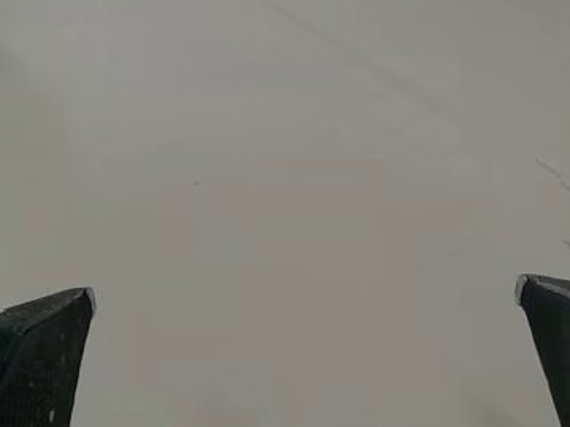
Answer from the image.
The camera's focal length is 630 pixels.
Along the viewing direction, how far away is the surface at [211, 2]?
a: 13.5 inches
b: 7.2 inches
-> a
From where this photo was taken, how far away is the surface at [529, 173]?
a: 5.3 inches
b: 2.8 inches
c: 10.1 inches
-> c
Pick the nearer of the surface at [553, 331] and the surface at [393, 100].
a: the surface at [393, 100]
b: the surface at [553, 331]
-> b
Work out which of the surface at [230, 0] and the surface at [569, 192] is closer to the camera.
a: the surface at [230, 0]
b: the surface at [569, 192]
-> b
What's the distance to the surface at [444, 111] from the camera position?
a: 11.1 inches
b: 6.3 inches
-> a
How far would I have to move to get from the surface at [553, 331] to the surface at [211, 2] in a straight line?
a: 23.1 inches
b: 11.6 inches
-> b
